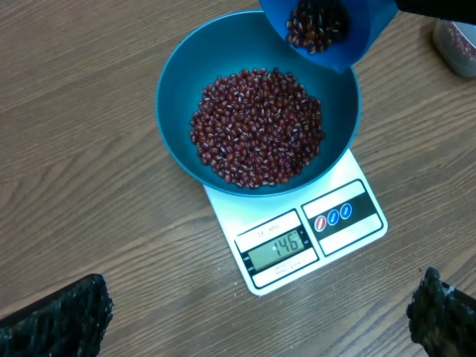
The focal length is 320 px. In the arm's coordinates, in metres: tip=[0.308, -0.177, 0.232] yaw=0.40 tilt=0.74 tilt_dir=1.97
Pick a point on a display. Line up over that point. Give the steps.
Display: pixel (284, 246)
Spot straight below the gripper: (263, 280)
Gap right in the picture ≈ 0.020 m
Gap up in the picture ≈ 0.033 m
Picture right, in the arm's axes = (cos(yaw), sin(yaw)) = (cos(0.40), sin(0.40)) = (0.921, 0.389)
Picture up, in the arm's axes = (-sin(yaw), cos(yaw)) = (-0.389, 0.921)
Move = gap right * picture right + gap up * picture up = 0.020 * (0.921, 0.389) + 0.033 * (-0.389, 0.921) = (0.006, 0.038) m
New position = tip + move = (0.308, -0.177) + (0.006, 0.038) = (0.314, -0.139) m
Distance to move = sqrt(0.006^2 + 0.038^2) = 0.038 m
Already lined up (within 0.02 m)? 0.038 >= 0.02, so no
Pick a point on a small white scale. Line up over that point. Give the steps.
Small white scale: pixel (296, 229)
Spot straight below the gripper: (263, 280)
Gap right in the picture ≈ 0.032 m
Gap up in the picture ≈ 0.050 m
Picture right, in the arm's axes = (cos(yaw), sin(yaw)) = (cos(0.40), sin(0.40)) = (0.921, 0.389)
Picture up, in the arm's axes = (-sin(yaw), cos(yaw)) = (-0.389, 0.921)
Move = gap right * picture right + gap up * picture up = 0.032 * (0.921, 0.389) + 0.050 * (-0.389, 0.921) = (0.010, 0.058) m
New position = tip + move = (0.308, -0.177) + (0.010, 0.058) = (0.318, -0.119) m
Distance to move = sqrt(0.010^2 + 0.058^2) = 0.059 m
Already lined up (within 0.02 m)? 0.059 >= 0.02, so no
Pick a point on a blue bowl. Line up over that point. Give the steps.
Blue bowl: pixel (236, 44)
Spot straight below the gripper: (263, 280)
Gap right in the picture ≈ -0.029 m
Gap up in the picture ≈ 0.217 m
Picture right, in the arm's axes = (cos(yaw), sin(yaw)) = (cos(0.40), sin(0.40)) = (0.921, 0.389)
Picture up, in the arm's axes = (-sin(yaw), cos(yaw)) = (-0.389, 0.921)
Move = gap right * picture right + gap up * picture up = -0.029 * (0.921, 0.389) + 0.217 * (-0.389, 0.921) = (-0.111, 0.189) m
New position = tip + move = (0.308, -0.177) + (-0.111, 0.189) = (0.197, 0.012) m
Distance to move = sqrt((-0.111)^2 + 0.189^2) = 0.219 m
Already lined up (within 0.02 m)? 0.219 >= 0.02, so no
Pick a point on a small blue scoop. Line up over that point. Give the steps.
Small blue scoop: pixel (346, 53)
Spot straight below the gripper: (263, 280)
Gap right in the picture ≈ 0.048 m
Gap up in the picture ≈ 0.133 m
Picture right, in the arm's axes = (cos(yaw), sin(yaw)) = (cos(0.40), sin(0.40)) = (0.921, 0.389)
Picture up, in the arm's axes = (-sin(yaw), cos(yaw)) = (-0.389, 0.921)
Move = gap right * picture right + gap up * picture up = 0.048 * (0.921, 0.389) + 0.133 * (-0.389, 0.921) = (-0.008, 0.141) m
New position = tip + move = (0.308, -0.177) + (-0.008, 0.141) = (0.300, -0.036) m
Distance to move = sqrt((-0.008)^2 + 0.141^2) = 0.141 m
Already lined up (within 0.02 m)? 0.141 >= 0.02, so no
